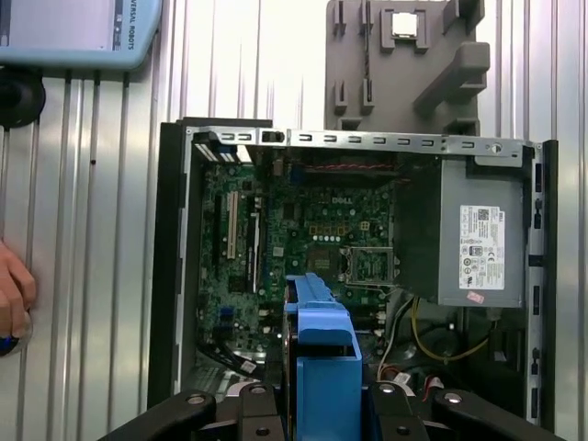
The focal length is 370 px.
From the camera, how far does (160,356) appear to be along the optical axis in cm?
31.3

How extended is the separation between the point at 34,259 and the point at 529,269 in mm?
588

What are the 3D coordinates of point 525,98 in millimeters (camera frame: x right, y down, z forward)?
(329, -179, 506)

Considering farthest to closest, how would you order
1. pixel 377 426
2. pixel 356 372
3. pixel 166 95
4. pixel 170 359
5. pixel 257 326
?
pixel 166 95, pixel 257 326, pixel 170 359, pixel 356 372, pixel 377 426

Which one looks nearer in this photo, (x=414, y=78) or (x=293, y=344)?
(x=293, y=344)

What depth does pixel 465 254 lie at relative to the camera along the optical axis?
1.108ft

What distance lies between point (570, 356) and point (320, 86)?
507mm

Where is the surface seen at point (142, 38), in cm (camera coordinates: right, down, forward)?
(-19.3, -24.2, 46.5)

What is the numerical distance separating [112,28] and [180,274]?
36.1cm

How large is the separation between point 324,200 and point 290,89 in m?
0.163

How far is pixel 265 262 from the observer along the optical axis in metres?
0.474

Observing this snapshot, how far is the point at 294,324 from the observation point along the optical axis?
0.135 m

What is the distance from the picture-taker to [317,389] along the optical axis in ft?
0.390

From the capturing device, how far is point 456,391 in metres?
0.113

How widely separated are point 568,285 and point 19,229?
0.756 meters

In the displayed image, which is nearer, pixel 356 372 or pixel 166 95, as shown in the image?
pixel 356 372

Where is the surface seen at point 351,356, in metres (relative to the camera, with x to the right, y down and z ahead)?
(0.020, 0.045, 0.124)

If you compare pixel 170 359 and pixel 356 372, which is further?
pixel 170 359

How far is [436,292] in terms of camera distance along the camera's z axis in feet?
1.119

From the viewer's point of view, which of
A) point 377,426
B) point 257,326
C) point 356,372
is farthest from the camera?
point 257,326

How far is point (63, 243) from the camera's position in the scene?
0.490m

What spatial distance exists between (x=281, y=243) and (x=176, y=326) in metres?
0.192

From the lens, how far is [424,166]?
37.9 cm
